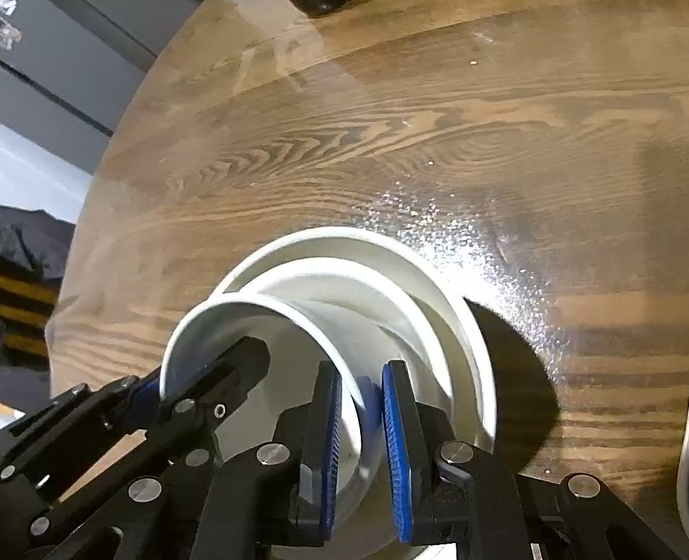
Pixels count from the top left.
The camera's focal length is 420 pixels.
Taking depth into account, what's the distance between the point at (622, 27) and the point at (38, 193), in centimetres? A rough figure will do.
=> about 199 centimetres
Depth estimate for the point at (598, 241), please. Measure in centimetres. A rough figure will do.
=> about 16 centimetres
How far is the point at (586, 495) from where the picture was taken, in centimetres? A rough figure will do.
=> about 6 centimetres
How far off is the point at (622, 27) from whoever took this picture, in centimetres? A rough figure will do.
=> about 17 centimetres
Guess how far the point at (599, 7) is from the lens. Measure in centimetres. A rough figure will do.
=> about 19 centimetres
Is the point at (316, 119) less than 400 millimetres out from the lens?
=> yes
